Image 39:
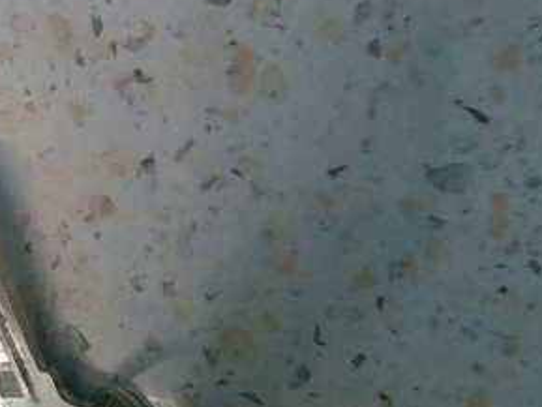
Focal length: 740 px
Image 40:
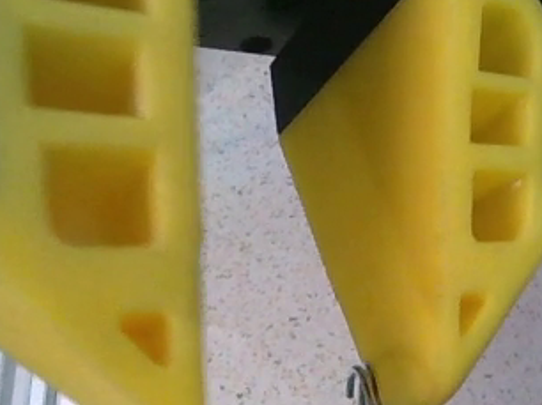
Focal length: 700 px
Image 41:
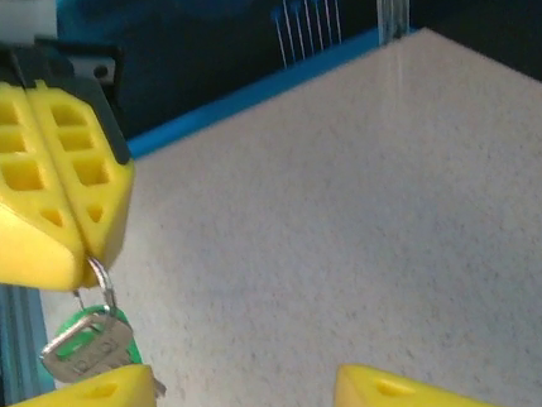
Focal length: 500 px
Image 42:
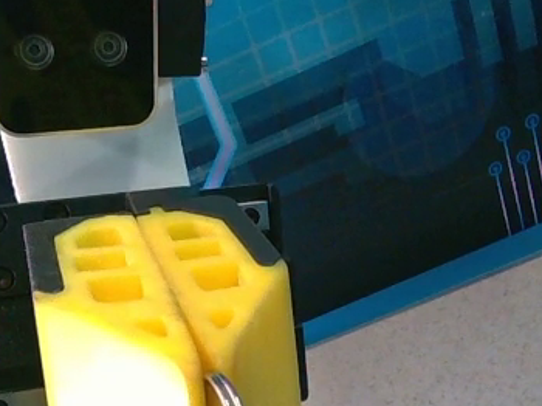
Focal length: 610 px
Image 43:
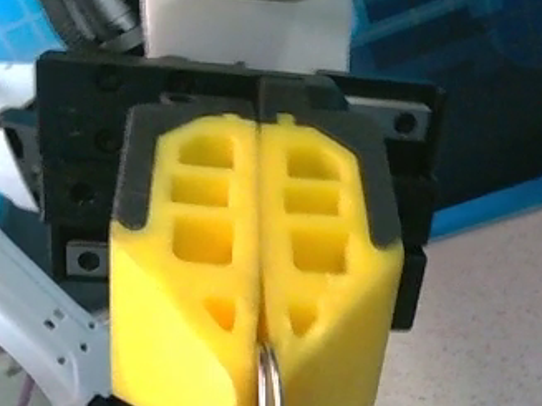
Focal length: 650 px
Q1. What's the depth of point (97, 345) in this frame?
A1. about 18.6 inches

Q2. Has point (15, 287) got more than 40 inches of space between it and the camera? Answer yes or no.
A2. no

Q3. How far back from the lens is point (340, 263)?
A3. about 4.4 inches

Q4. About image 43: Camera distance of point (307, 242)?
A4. about 4.4 inches

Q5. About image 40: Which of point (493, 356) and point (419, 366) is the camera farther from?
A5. point (493, 356)

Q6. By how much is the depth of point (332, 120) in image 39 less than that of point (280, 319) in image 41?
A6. 16.2 inches

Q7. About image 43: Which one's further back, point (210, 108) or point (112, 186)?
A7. point (112, 186)

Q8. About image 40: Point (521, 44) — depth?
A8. about 3.7 inches

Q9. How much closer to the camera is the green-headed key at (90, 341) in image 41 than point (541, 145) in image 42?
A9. 25.6 inches

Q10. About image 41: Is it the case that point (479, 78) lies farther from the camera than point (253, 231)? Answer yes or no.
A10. yes

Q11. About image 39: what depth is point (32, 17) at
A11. about 3.6 inches

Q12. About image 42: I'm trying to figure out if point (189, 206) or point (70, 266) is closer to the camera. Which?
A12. point (70, 266)

